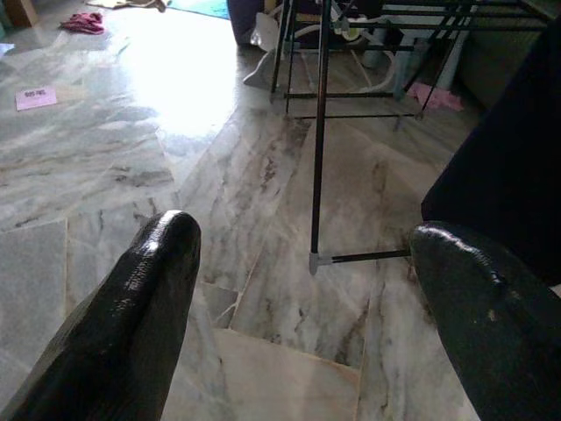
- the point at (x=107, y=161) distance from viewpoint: 110.5 cm
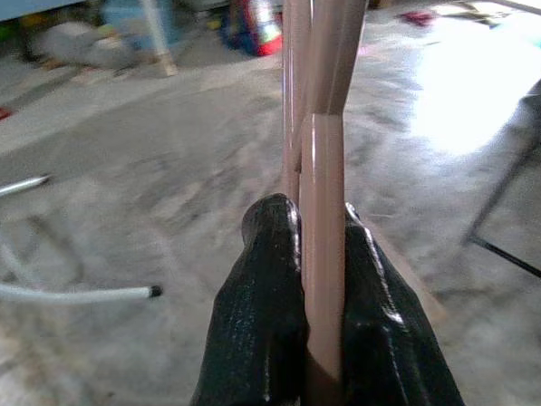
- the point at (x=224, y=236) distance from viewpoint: 99.4 cm
